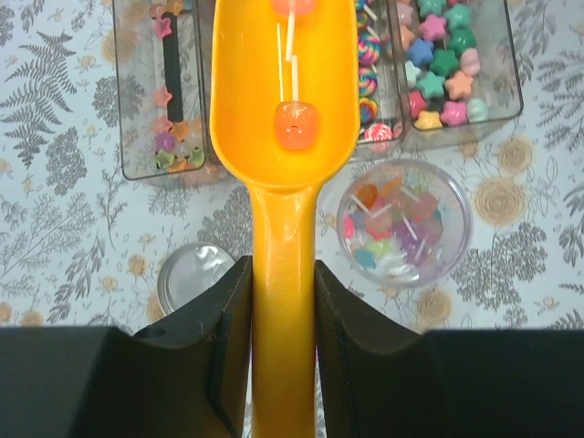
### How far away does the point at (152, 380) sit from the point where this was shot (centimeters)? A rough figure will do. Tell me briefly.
That's 4 cm.

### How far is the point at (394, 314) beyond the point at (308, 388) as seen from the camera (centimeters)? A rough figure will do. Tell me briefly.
The point at (394, 314) sits 20 cm further back.

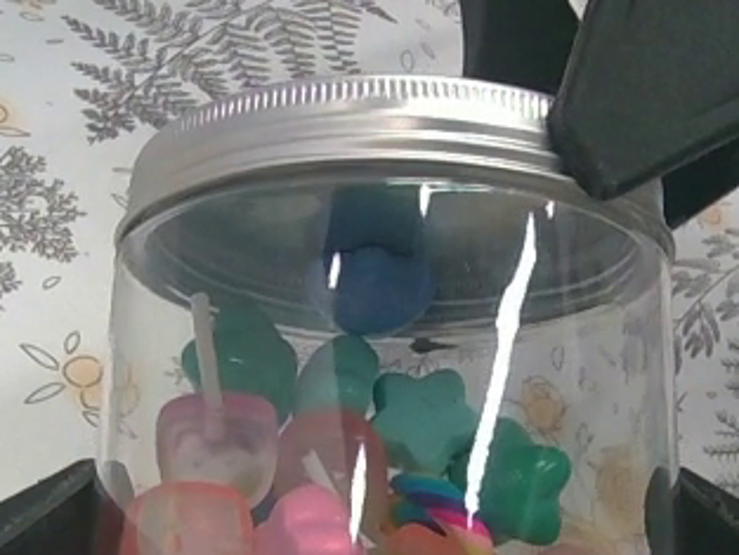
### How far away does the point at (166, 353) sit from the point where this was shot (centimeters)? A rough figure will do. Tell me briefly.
That's 11 cm.

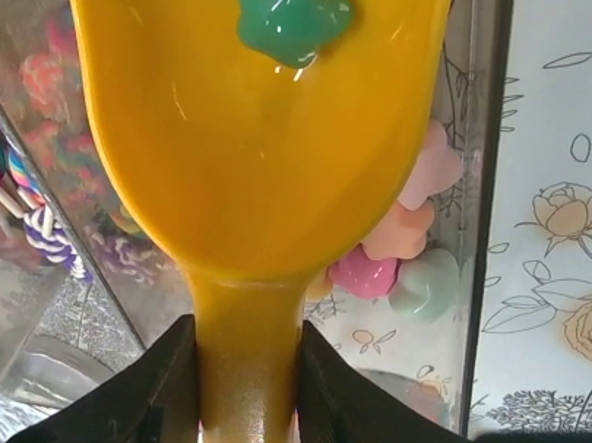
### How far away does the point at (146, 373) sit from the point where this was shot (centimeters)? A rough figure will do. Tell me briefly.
That's 10 cm.

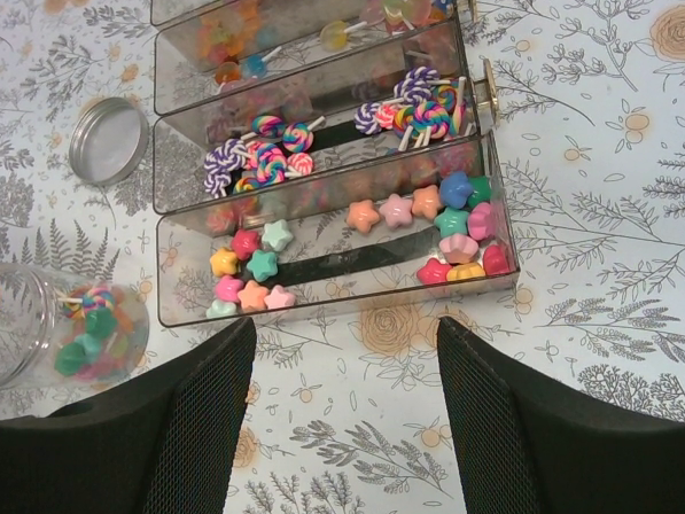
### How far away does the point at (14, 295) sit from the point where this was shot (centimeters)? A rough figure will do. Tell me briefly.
That's 29 cm.

